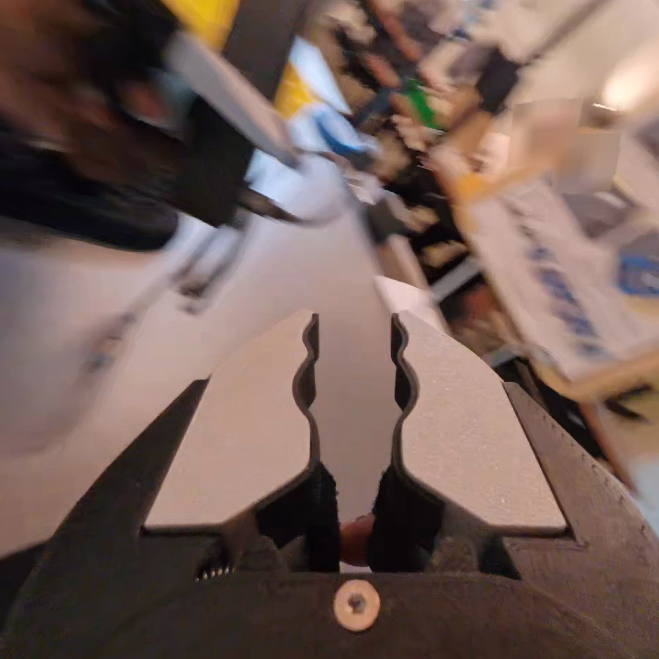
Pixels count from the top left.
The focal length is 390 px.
Operator: What's the camera's distance to the spot at pixel (351, 529)?
1. 19cm
2. 12cm
3. 29cm
4. 44cm
Robot: 3.
Operator: closer one? the spot at pixel (171, 79) / the spot at pixel (282, 386)
1. the spot at pixel (171, 79)
2. the spot at pixel (282, 386)
Robot: 2.
Operator: Give me the depth of the spot at pixel (364, 339).
1. 49cm
2. 345cm
3. 180cm
4. 94cm
Robot: 1.
Operator: distance from camera to the spot at pixel (462, 530)?
1. 9cm
2. 6cm
Robot: 2.
Operator: What's the depth of the spot at pixel (267, 46) in this frame?
1. 3cm
2. 10cm
3. 18cm
4. 6cm
Robot: 3.
Operator: camera to the spot at pixel (340, 9) distance pls
1. 377cm
2. 2007cm
3. 659cm
4. 1150cm
Robot: 1.
Operator: Not the pixel distance, the real one: how far is the spot at pixel (462, 530) from the spot at pixel (364, 339)?
1. 93cm
2. 43cm
Robot: 2.
